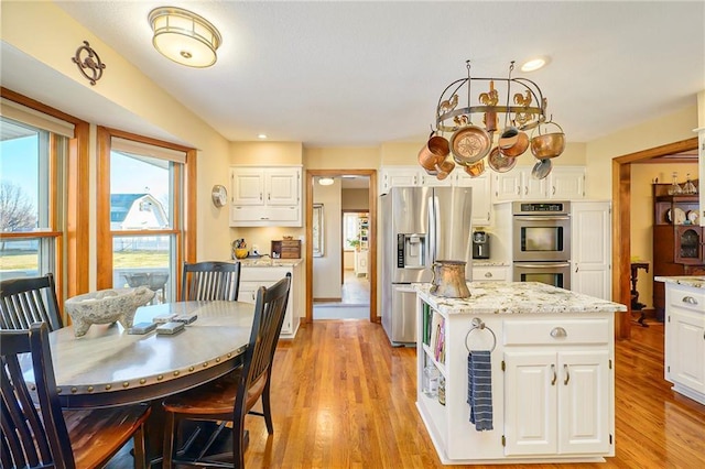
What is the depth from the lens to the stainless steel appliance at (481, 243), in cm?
415.6
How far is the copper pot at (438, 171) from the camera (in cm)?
221.9
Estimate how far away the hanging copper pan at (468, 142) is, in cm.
180.3
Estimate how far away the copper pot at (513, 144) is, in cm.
184.2
